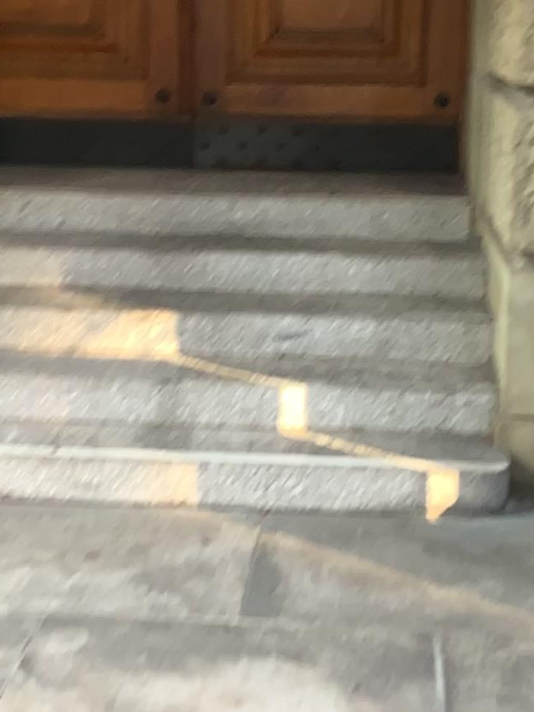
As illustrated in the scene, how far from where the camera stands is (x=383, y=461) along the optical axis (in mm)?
4136

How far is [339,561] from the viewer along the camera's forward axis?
364cm

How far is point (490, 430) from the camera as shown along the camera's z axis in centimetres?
427

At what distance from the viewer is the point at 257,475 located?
13.4 feet

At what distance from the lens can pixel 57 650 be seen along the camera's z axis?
3.18 meters

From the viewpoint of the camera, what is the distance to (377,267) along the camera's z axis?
15.5 feet

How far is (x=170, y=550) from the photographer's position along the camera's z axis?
12.2 ft

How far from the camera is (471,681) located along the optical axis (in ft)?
10.1
